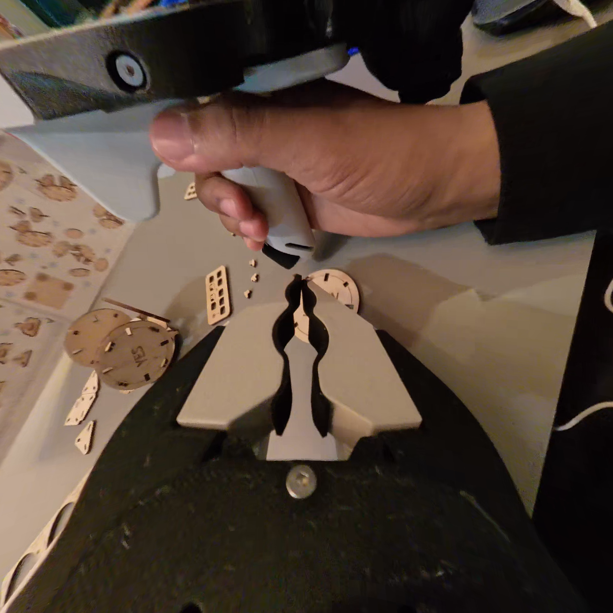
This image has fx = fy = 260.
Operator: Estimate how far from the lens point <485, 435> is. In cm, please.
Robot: 6.2
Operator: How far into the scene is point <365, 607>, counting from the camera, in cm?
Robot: 3.7
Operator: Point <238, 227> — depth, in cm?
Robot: 13.1
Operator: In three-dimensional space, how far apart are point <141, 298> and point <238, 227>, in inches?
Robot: 9.1
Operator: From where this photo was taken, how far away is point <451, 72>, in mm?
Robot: 94
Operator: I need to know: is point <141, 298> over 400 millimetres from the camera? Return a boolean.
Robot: false
